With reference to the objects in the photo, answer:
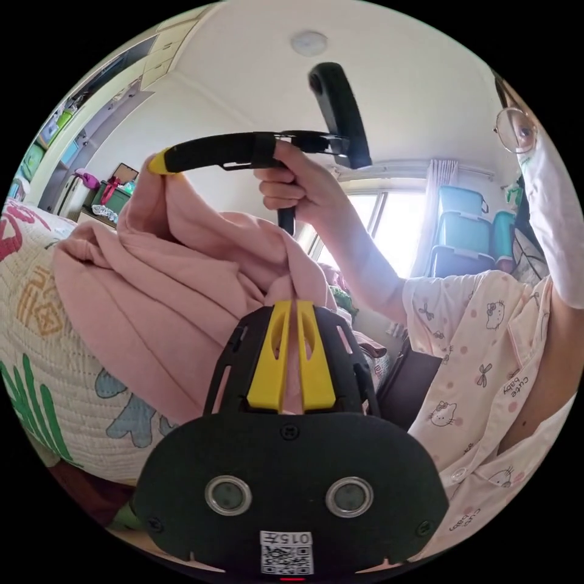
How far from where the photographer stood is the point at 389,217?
206.8cm

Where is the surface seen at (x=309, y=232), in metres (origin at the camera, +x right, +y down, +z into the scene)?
(0.248, -1.051, 2.593)

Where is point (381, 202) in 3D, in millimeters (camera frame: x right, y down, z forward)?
(1356, -1489, 2209)

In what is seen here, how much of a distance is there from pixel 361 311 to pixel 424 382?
3.611 ft

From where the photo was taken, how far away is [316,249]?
9.000ft

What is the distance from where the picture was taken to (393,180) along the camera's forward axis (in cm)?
205.4

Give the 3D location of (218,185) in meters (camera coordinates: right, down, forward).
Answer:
(-1.202, -1.810, 2.236)

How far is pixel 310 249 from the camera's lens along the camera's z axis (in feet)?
8.955

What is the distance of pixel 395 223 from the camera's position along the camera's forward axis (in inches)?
77.63

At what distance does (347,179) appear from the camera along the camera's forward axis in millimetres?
2533

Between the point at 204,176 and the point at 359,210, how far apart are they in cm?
252.4

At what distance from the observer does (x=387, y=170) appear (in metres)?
2.067

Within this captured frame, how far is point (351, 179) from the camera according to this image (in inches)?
97.68

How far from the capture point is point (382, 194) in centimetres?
224.0

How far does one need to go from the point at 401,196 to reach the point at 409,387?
262.4 centimetres
